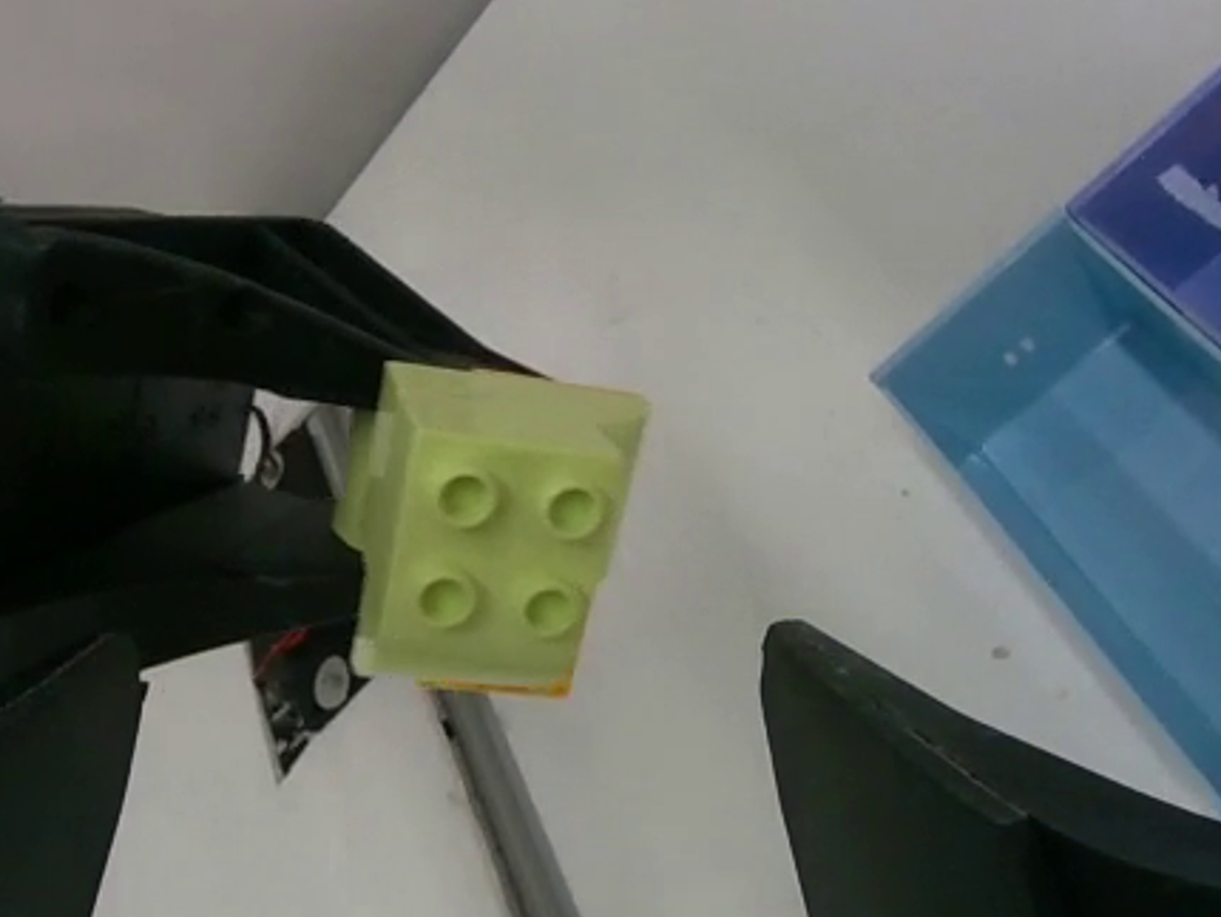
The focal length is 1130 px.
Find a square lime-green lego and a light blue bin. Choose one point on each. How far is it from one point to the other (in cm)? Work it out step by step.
Square lime-green lego: pixel (486, 489), depth ≈ 16.0 cm
Light blue bin: pixel (1211, 540), depth ≈ 34.2 cm
Gap in the image plane ≈ 22.3 cm
Depth gap = 34.2 − 16.0 = 18.2 cm
Distance = √(gap in the image plane² + depth gap²) = √(22.3² + 18.2²) = 28.8 cm
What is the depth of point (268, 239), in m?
0.227
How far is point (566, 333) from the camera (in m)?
0.580
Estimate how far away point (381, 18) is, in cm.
78.1
